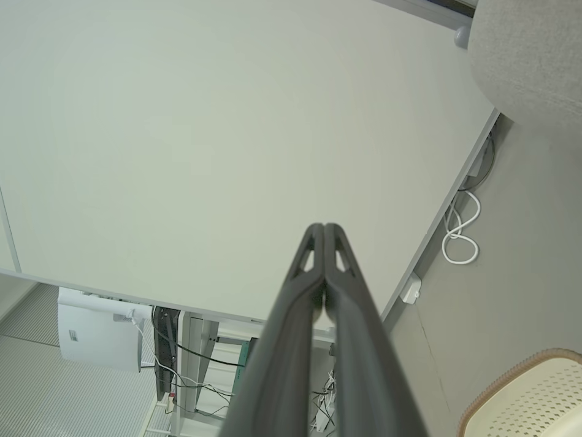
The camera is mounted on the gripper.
The spot at 168,172 lies at roughly 0.79 m from the camera.
The range from the camera to the spot at 187,289 is 1.00 m.
Seen from the camera, the spot at 403,205 lies at a depth of 0.79 m.
When the spot at 534,224 and the spot at 414,165 are compared by distance to the camera, the closer is the spot at 534,224.
The camera's distance to the spot at 291,208 comes out to 0.82 m.
From the viewpoint of this photo, the spot at 296,180 is 0.77 m away.
